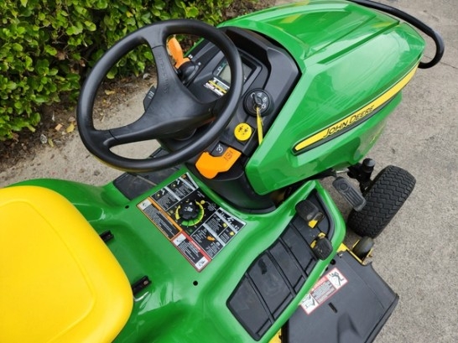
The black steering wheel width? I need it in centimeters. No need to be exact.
38 centimeters

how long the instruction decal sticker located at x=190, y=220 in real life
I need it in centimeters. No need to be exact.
23 centimeters

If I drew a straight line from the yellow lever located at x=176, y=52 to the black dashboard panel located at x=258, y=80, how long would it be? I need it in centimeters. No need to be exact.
22 centimeters

